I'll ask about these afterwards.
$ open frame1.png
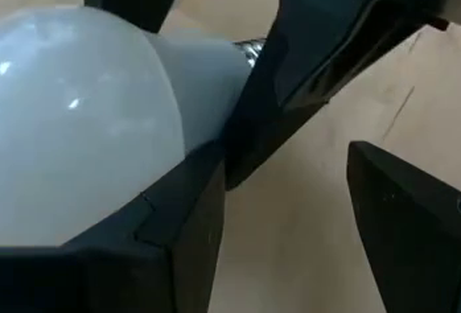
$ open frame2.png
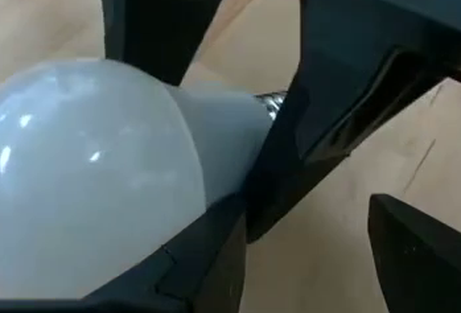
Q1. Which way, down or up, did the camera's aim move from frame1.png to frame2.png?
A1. Up.

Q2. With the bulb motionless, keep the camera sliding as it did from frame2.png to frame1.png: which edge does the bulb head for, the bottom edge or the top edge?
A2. The top edge.

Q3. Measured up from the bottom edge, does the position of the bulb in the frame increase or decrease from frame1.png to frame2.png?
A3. Decrease.

